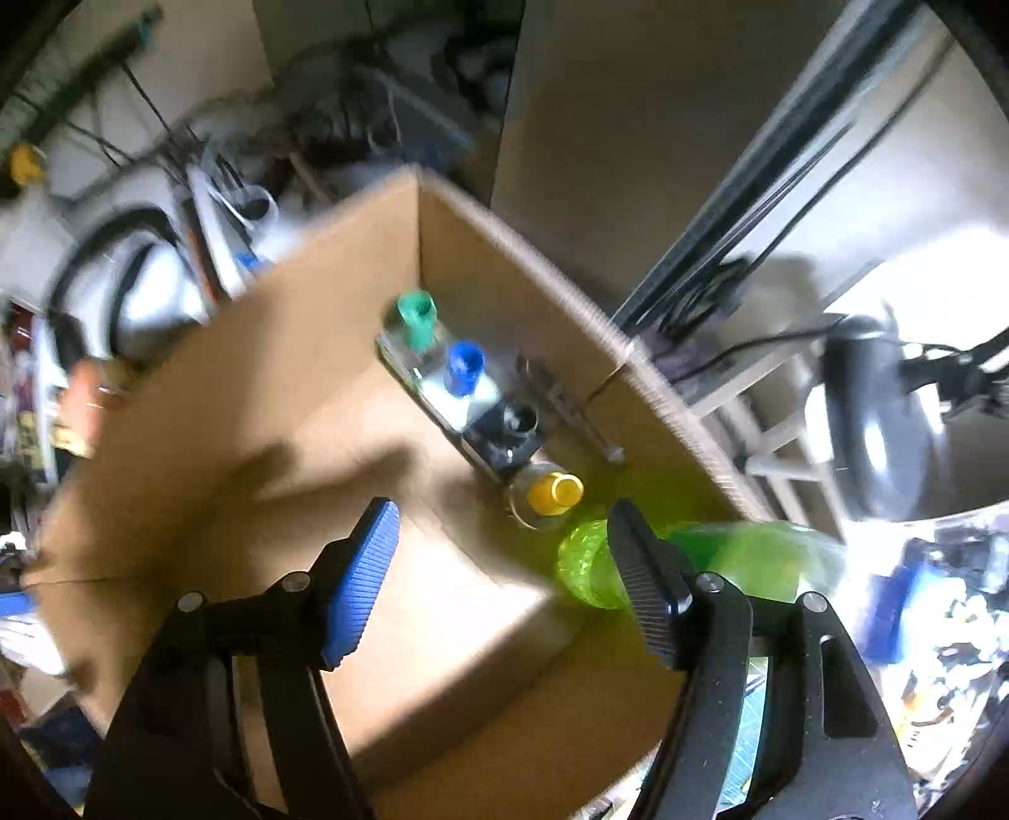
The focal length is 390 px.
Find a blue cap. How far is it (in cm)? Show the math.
Location: (465, 369)
Endpoints: (445, 367), (483, 370)
Span in pixels = sqrt((483 - 445)**2 + (370 - 367)**2) = 38 px
Real span ~ 2.4 cm
Depth = focal length * real span / span in pixels = 390 * 2.4 / 38 = 24.6 cm
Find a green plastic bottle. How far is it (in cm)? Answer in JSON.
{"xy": [584, 562], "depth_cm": 23.8}
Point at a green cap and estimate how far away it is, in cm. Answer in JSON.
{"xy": [417, 316], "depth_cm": 23.7}
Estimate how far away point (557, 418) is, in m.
0.238
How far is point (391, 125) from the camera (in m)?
0.386
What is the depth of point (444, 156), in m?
0.373
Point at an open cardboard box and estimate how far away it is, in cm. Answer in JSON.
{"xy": [253, 354], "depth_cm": 17.4}
